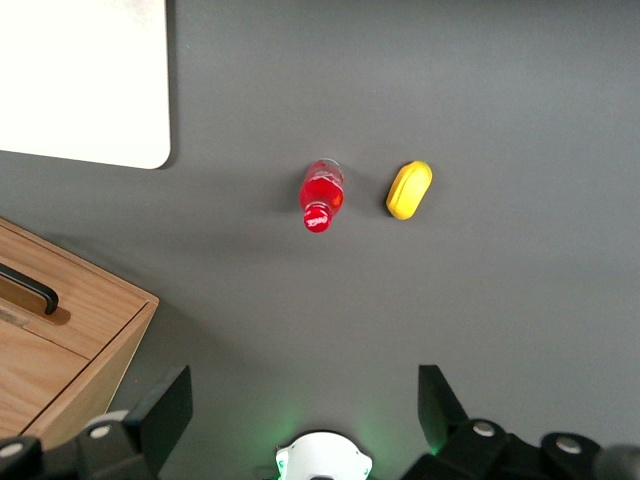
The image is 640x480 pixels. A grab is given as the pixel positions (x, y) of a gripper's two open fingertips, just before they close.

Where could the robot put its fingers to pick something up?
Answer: [[294, 202], [344, 209]]

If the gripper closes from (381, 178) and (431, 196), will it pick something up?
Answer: Yes

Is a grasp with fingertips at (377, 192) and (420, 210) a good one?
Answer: Yes

